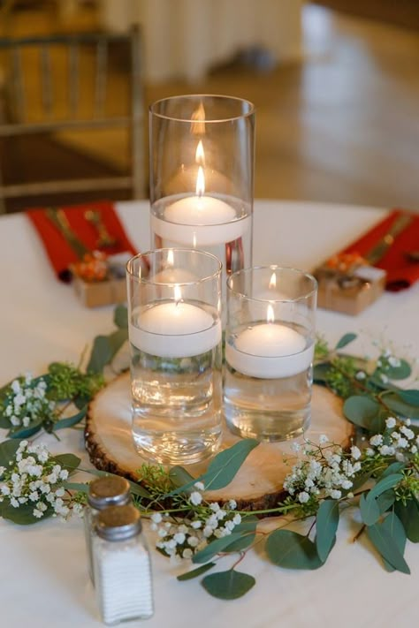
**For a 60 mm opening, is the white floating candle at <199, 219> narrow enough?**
no

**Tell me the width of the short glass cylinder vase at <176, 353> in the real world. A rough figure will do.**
77 mm

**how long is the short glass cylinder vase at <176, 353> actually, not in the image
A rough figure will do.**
186 mm

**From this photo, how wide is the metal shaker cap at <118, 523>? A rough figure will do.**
35 mm

